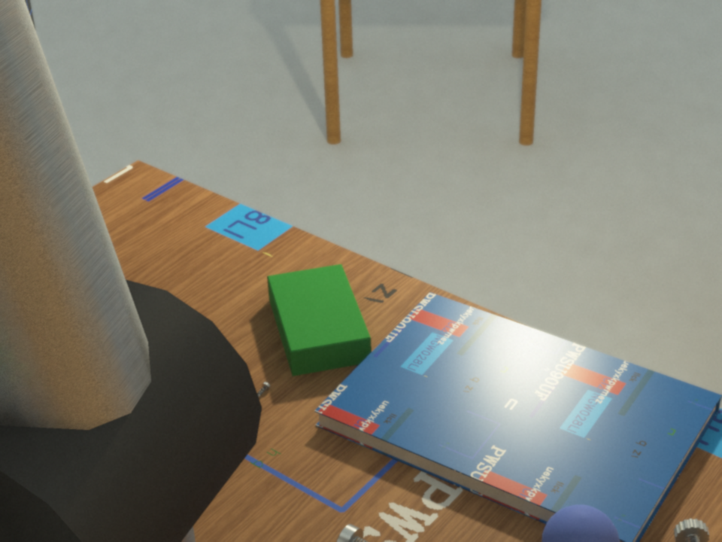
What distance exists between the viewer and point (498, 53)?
9.248 feet

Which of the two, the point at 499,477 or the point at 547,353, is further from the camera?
the point at 547,353

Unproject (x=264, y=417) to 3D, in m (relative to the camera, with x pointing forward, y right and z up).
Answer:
(0.827, -0.063, -0.095)

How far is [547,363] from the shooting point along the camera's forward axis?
2.764ft

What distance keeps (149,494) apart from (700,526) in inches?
13.95

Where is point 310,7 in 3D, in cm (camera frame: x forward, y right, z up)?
(304.8, -12.0, 63.3)

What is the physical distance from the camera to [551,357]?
847 millimetres

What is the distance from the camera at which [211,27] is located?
297.1 cm

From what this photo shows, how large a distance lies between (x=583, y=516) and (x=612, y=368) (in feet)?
0.55

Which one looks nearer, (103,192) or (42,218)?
(42,218)

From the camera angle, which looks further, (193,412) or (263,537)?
(263,537)

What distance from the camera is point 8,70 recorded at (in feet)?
1.43

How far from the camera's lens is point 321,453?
79.8 cm

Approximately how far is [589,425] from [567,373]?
2.02 inches

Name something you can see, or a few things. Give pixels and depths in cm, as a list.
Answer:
- book (522, 415): 80.2 cm

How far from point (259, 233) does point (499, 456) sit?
1.032 ft

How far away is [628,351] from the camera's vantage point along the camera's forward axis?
1972 millimetres

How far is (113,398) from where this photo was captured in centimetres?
49.7
